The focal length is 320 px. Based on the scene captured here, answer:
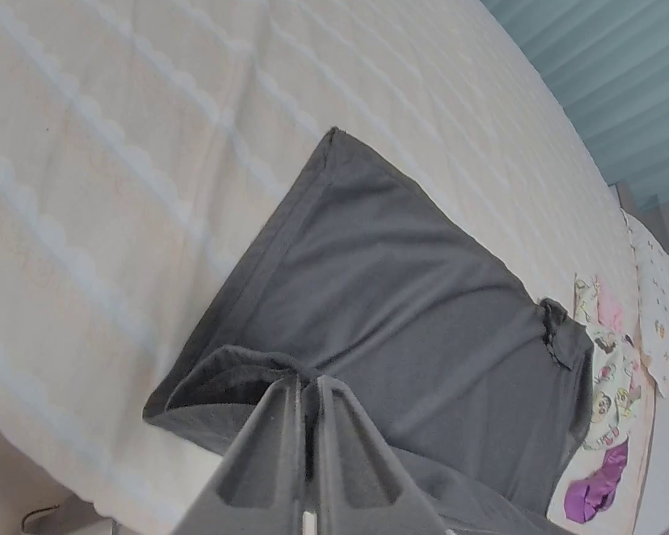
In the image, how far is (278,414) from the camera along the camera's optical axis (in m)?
0.079

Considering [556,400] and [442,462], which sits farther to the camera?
[556,400]

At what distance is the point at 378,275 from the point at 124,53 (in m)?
0.289

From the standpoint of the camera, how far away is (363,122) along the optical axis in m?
0.320

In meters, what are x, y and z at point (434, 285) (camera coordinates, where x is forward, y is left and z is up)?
(0.306, -0.097, -0.019)

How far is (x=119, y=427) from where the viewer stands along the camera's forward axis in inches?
6.13

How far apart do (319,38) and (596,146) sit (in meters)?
1.720

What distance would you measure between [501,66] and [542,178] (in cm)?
33.3

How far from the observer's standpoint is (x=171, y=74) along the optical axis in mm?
212

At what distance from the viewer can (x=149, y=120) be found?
0.197 meters

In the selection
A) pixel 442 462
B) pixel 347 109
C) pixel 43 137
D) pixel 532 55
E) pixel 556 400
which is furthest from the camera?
pixel 532 55

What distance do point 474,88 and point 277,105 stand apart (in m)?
0.437

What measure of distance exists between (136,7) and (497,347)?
0.526 meters

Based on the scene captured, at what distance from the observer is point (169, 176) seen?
0.201 m

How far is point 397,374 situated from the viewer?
0.876 feet

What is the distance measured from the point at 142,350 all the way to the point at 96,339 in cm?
2.8

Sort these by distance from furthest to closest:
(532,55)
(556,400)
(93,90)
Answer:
1. (532,55)
2. (556,400)
3. (93,90)

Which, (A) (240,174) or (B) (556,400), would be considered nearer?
(A) (240,174)

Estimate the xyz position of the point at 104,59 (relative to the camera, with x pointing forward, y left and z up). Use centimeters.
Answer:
(18.1, 18.4, 16.2)

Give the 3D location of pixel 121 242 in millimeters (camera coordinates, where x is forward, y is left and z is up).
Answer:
(176, 135, 13)

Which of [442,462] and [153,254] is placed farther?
[442,462]

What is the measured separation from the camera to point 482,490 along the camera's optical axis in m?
0.296

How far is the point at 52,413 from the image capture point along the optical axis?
136 millimetres
